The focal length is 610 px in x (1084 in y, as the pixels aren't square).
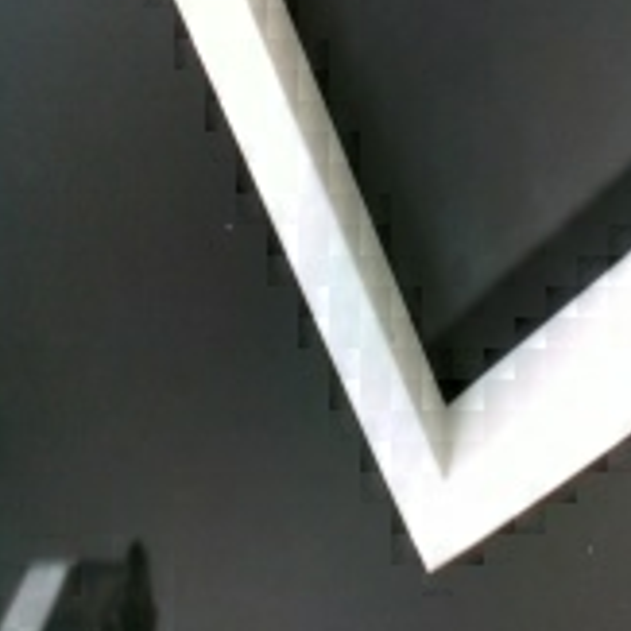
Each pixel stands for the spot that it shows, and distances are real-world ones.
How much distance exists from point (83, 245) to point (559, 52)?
200 millimetres

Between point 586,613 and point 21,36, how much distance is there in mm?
278

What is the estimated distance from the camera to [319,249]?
8.58 inches

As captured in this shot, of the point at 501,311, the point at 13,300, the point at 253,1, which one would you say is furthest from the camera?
the point at 13,300

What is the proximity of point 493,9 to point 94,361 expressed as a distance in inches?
7.70

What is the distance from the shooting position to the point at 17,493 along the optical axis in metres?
0.322

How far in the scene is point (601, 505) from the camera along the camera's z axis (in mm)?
257

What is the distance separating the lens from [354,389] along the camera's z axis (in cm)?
23.1

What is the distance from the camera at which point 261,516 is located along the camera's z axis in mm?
296

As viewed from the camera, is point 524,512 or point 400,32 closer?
point 400,32

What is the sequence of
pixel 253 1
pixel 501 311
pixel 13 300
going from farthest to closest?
pixel 13 300 > pixel 501 311 > pixel 253 1

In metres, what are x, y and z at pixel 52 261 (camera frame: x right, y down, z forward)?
(-0.115, -0.014, 0.280)

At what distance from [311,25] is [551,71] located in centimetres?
8.8

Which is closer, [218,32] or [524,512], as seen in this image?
[218,32]

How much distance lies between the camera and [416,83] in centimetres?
22.5

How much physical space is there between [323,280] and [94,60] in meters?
0.107

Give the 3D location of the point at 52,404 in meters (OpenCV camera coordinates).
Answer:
(-0.123, 0.023, 0.302)

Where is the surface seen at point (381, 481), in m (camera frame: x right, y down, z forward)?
(0.030, 0.043, 0.277)

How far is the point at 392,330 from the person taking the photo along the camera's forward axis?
23.2 centimetres

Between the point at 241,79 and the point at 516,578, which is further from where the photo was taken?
the point at 516,578

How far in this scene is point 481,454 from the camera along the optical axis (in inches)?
9.08

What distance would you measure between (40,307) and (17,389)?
32 millimetres

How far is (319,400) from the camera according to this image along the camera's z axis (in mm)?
272
